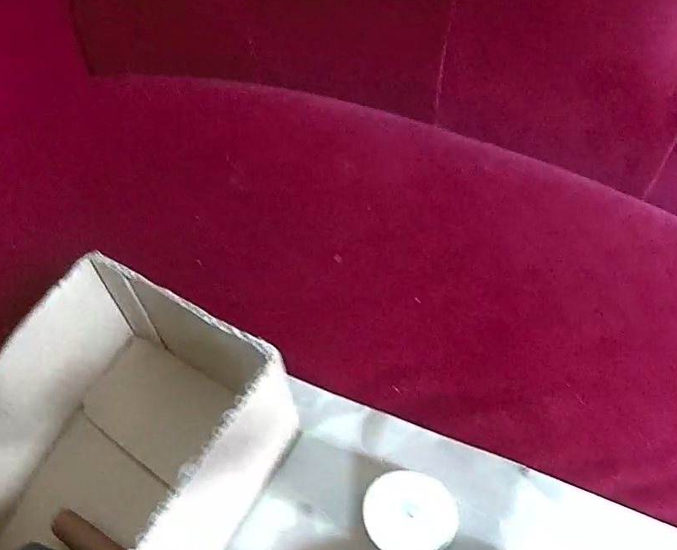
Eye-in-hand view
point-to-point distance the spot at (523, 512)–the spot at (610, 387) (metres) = 0.09
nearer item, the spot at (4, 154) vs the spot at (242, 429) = spot at (242, 429)
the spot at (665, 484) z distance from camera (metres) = 0.20
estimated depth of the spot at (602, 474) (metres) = 0.21
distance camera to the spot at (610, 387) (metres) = 0.24
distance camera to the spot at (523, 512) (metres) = 0.20
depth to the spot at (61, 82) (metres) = 0.54
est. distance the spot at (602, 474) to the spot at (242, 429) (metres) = 0.17
